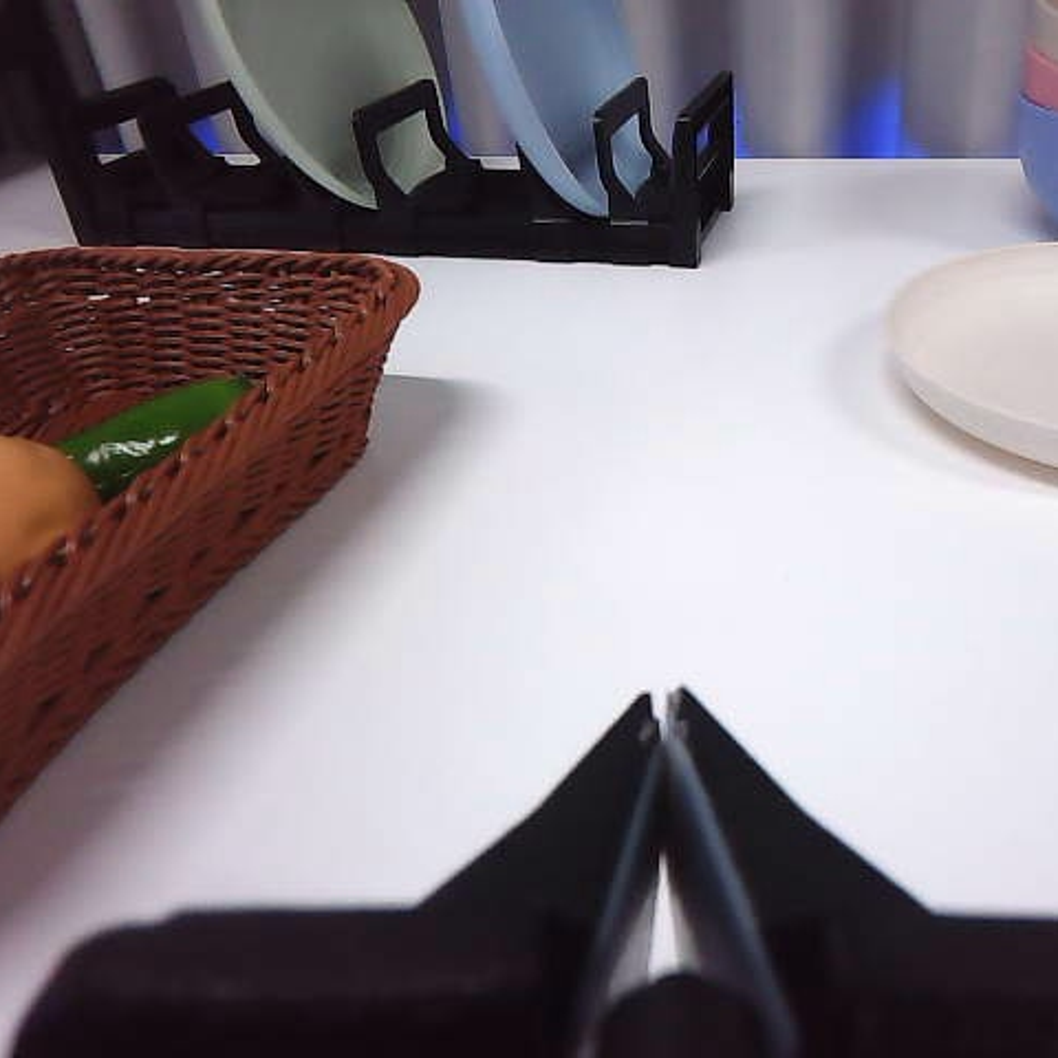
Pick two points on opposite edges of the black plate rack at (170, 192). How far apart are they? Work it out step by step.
Real size: about 42.6 cm
Opposite edges: (56, 177), (732, 169)
Apparent size = sqrt((732 - 56)^2 + (177 - 169)^2) = 676 px
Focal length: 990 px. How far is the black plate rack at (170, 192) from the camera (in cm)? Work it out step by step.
Distance = focal length * real size / apparent size = 990 * 42.6 / 676 = 62.4 cm
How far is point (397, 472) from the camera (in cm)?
39.0
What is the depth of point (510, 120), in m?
0.509
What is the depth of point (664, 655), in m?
0.294
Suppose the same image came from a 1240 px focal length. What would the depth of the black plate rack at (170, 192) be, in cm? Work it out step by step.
Distance = focal length * real size / apparent size = 1240 * 42.6 / 676 = 78.1 cm
